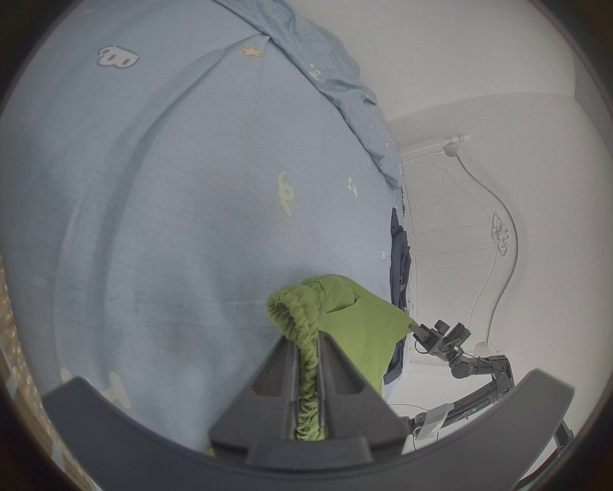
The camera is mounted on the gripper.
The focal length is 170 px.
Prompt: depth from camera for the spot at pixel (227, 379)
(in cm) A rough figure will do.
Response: 10 centimeters

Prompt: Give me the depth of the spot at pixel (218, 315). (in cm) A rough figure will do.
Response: 11 centimeters

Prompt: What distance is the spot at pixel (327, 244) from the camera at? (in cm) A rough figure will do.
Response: 23 centimeters

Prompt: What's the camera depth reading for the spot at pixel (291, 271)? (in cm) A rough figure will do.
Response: 17 centimeters

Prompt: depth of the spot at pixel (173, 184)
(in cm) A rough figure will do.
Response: 9 centimeters

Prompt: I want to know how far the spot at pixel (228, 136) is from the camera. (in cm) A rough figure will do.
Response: 13 centimeters

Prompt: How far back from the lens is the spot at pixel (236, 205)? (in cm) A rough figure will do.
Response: 13 centimeters

